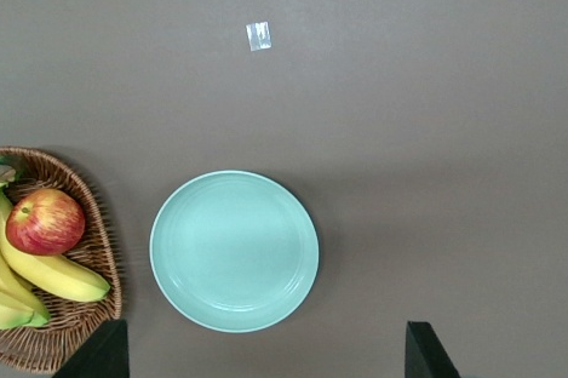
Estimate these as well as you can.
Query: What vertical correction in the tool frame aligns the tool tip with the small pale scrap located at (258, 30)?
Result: up: 0.170 m
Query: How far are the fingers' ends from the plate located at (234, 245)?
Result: 0.413 m
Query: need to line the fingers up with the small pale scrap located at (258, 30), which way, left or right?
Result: left
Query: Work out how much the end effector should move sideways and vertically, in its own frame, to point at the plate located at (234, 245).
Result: left: 0.068 m and down: 0.083 m
